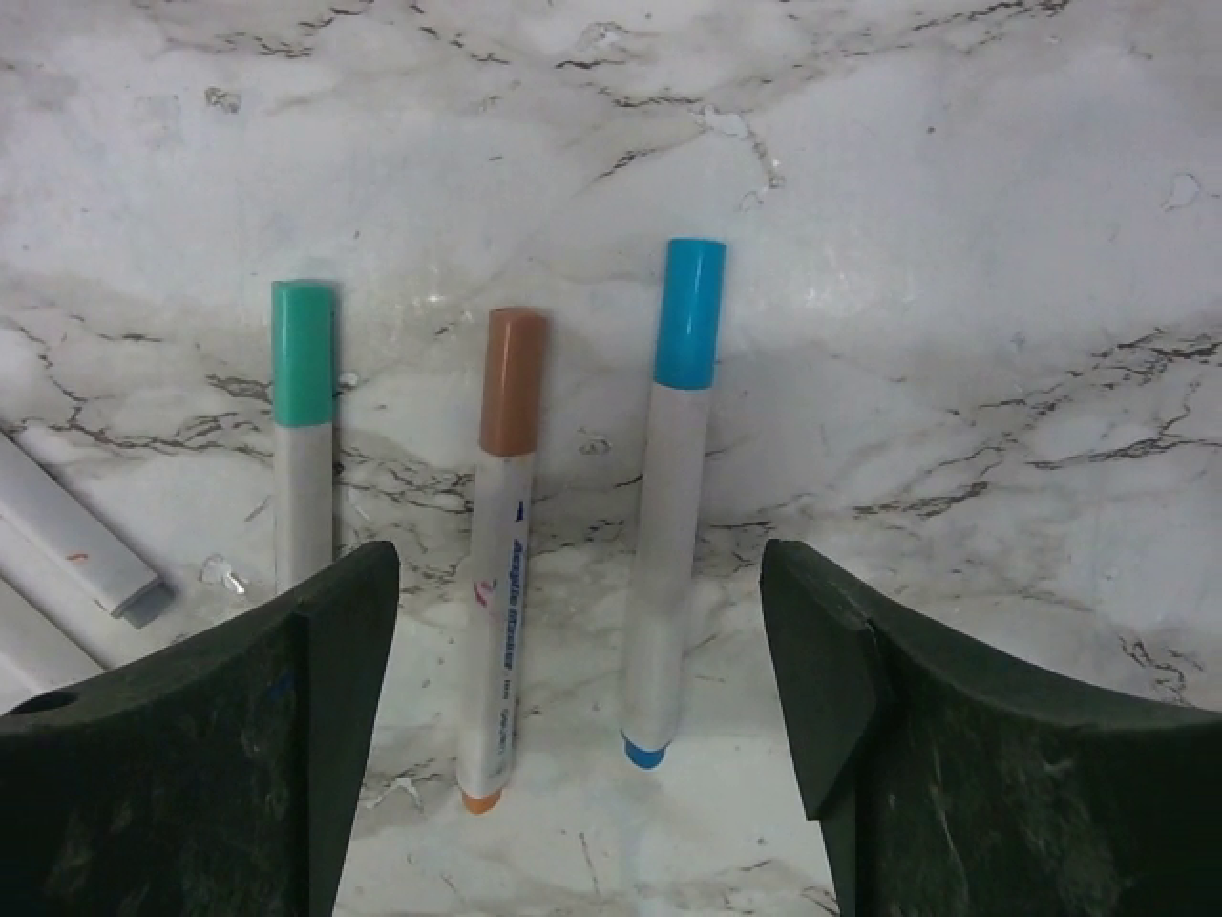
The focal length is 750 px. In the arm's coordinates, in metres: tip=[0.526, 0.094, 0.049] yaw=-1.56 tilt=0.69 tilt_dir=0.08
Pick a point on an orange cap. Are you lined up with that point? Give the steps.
Orange cap: at (516, 329)
Going straight down, the gripper lands at: (589, 517)
Offset right in the image ≈ -0.015 m
Offset up in the image ≈ 0.043 m
Image right, in the arm's axes = (cos(yaw), sin(yaw)) = (cos(-1.56), sin(-1.56)) = (0.011, -1.000)
Image up, in the arm's axes = (-sin(yaw), cos(yaw)) = (1.000, 0.011)
Move = offset right · image right + offset up · image up = -0.015 · (0.011, -1.000) + 0.043 · (1.000, 0.011) = (0.043, 0.015) m
Goal = tip + move = (0.526, 0.094) + (0.043, 0.015) = (0.569, 0.109) m
Distance to move = √(0.043² + 0.015²) = 0.046 m
Lined up (within 0.02 m)? 0.046 ≥ 0.02, so no
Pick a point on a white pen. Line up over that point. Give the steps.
White pen: at (302, 304)
Going straight down, the gripper lands at: (589, 517)
Offset right in the image ≈ -0.059 m
Offset up in the image ≈ 0.049 m
Image right, in the arm's axes = (cos(yaw), sin(yaw)) = (cos(-1.56), sin(-1.56)) = (0.011, -1.000)
Image up, in the arm's axes = (-sin(yaw), cos(yaw)) = (1.000, 0.011)
Move = offset right · image right + offset up · image up = -0.059 · (0.011, -1.000) + 0.049 · (1.000, 0.011) = (0.048, 0.060) m
Goal = tip + move = (0.526, 0.094) + (0.048, 0.060) = (0.574, 0.154) m
Distance to move = √(0.048² + 0.060²) = 0.077 m
Lined up before the move (within 0.02 m)? 0.077 ≥ 0.02, so no
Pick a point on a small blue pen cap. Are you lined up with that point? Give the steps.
Small blue pen cap: at (684, 358)
Going straight down, the gripper lands at: (589, 517)
Offset right in the image ≈ 0.020 m
Offset up in the image ≈ 0.038 m
Image right, in the arm's axes = (cos(yaw), sin(yaw)) = (cos(-1.56), sin(-1.56)) = (0.011, -1.000)
Image up, in the arm's axes = (-sin(yaw), cos(yaw)) = (1.000, 0.011)
Move = offset right · image right + offset up · image up = 0.020 · (0.011, -1.000) + 0.038 · (1.000, 0.011) = (0.038, -0.020) m
Goal = tip + move = (0.526, 0.094) + (0.038, -0.020) = (0.564, 0.074) m
Distance to move = √(0.038² + (-0.020)²) = 0.043 m
Lined up (within 0.02 m)? 0.043 ≥ 0.02, so no
